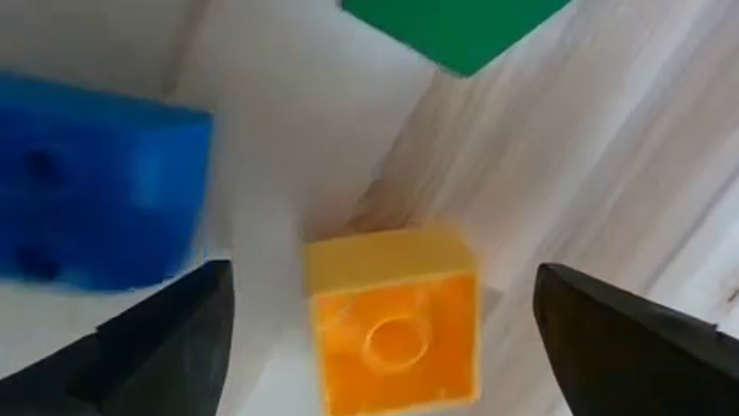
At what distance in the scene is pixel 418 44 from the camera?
103 millimetres

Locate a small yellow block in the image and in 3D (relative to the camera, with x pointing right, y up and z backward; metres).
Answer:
[389, 334], at (0.003, -0.023, -0.105)

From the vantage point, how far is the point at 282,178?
0.112 meters

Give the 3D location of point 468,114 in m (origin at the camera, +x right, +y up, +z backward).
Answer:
(0.020, 0.019, -0.115)

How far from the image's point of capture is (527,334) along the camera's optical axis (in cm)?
14.1

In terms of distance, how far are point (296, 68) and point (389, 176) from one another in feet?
0.097

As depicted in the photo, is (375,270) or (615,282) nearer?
(375,270)

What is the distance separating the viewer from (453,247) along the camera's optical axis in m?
0.111

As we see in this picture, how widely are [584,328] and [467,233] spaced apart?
0.040m

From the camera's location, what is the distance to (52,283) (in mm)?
87

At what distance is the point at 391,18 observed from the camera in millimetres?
98

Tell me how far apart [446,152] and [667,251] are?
0.211 feet

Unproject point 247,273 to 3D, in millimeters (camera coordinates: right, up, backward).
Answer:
(-26, -14, -120)

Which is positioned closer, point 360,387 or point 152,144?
point 152,144

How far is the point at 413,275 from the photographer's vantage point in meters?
0.103

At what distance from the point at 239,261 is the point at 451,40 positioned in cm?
6.2

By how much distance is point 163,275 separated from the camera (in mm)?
96

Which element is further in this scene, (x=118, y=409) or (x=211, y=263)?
(x=211, y=263)

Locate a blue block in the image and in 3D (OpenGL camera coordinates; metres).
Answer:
[35,195], at (-0.051, 0.002, -0.082)
